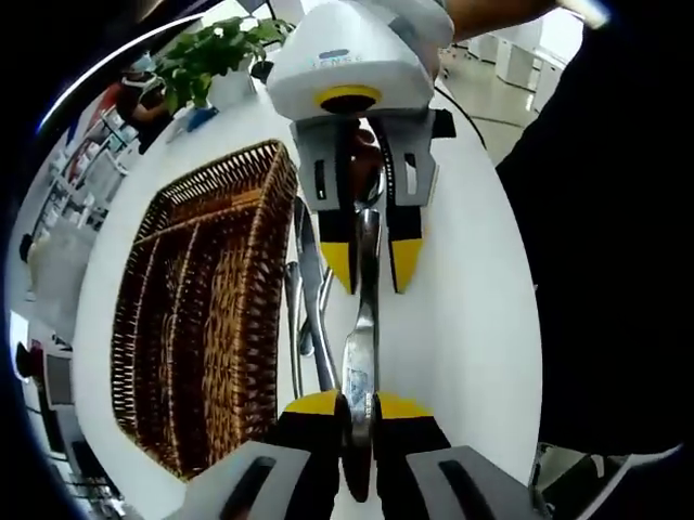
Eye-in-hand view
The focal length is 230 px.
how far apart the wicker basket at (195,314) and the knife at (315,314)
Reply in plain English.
Looks like 4.7 in.
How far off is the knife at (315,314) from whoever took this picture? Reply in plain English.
Looks like 7.3 in.
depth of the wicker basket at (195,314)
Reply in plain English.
Its depth is about 6.9 in.
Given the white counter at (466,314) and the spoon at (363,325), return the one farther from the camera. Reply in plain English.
The white counter is the more distant one.
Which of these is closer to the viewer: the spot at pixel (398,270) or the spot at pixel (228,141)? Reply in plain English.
The spot at pixel (398,270) is nearer.
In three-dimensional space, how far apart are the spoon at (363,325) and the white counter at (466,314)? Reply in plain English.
Somewhere around 3.5 in.
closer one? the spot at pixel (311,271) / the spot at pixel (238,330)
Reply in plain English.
The nearer one is the spot at pixel (238,330).
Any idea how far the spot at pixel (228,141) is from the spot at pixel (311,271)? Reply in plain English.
Around 14.3 in, point to point.
